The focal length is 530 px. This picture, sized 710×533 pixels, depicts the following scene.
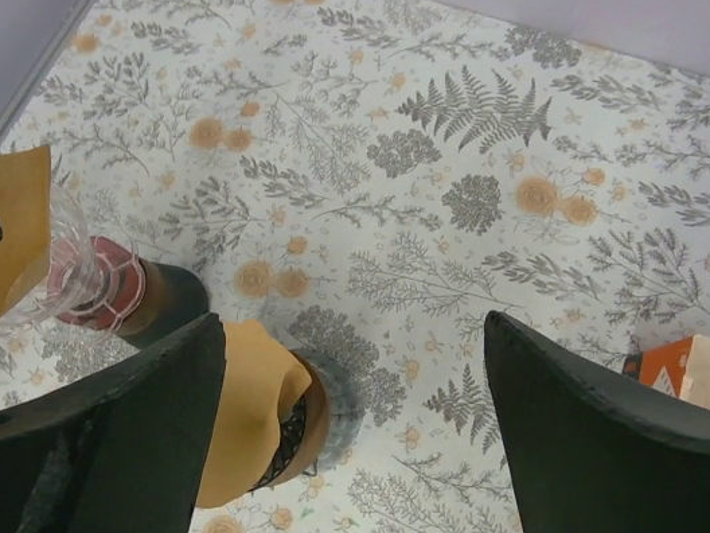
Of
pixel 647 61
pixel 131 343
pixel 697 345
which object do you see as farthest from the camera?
pixel 647 61

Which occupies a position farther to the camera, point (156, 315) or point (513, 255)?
point (513, 255)

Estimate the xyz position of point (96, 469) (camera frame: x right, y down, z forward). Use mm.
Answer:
(-38, 30, 78)

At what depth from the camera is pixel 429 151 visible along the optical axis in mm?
536

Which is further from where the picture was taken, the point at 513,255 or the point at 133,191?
the point at 133,191

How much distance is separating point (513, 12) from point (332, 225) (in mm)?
297

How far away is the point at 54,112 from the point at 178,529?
659 mm

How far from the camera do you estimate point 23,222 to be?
0.29m

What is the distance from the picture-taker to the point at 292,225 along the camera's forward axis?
0.54 meters

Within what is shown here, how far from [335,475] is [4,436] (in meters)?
0.43

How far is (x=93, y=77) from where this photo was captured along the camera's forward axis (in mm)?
636

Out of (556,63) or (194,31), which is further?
(194,31)

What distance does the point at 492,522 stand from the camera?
43.6 centimetres

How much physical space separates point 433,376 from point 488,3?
0.39 metres

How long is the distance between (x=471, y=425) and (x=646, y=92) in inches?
14.50

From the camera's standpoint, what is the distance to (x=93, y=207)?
1.917 ft

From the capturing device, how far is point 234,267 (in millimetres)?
537

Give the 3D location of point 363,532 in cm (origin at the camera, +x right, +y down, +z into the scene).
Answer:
(0.8, 22.7, 45.1)

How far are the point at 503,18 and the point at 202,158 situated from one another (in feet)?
1.19

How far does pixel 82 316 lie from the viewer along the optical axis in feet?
1.26

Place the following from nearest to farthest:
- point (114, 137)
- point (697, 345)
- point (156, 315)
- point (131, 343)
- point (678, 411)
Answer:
point (678, 411)
point (697, 345)
point (156, 315)
point (131, 343)
point (114, 137)

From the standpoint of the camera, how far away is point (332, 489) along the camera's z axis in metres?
0.46

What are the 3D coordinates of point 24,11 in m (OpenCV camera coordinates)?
(-0.429, -0.332, 0.675)
